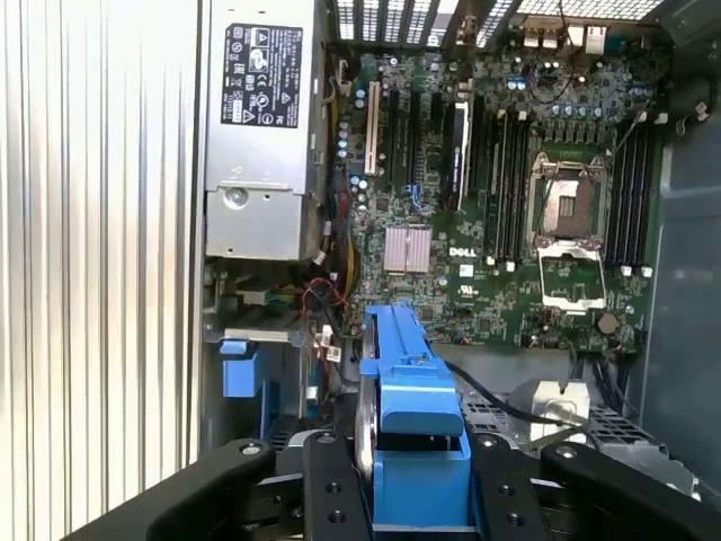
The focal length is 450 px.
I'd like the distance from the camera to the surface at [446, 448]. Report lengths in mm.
113

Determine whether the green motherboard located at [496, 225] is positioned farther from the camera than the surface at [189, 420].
Yes.

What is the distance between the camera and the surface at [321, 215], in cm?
39.8

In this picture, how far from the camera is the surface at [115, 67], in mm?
294

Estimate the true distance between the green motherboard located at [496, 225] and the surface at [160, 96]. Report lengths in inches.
12.4

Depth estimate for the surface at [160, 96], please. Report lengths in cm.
29.3

